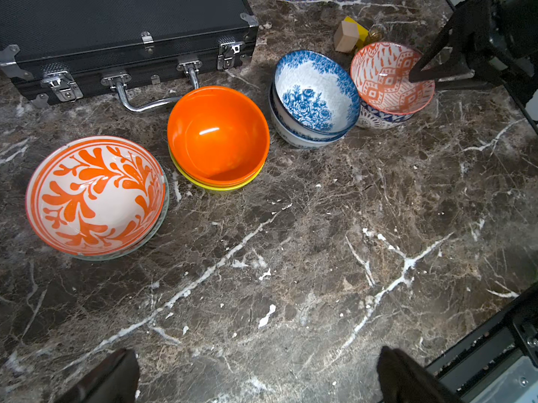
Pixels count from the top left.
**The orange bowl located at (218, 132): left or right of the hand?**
Left

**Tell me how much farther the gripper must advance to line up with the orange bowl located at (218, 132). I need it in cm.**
25.8 cm

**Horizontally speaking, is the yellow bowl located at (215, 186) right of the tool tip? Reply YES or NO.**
NO

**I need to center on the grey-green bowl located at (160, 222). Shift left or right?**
Left

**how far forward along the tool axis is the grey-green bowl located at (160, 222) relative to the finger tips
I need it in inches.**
6.0 in

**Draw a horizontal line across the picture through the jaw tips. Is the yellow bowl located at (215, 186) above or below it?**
Above

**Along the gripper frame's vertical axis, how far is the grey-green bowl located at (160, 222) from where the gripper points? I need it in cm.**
Down 2.5 cm

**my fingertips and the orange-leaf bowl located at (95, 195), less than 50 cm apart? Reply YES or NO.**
YES

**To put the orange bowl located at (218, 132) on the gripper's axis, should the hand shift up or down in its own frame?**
Up

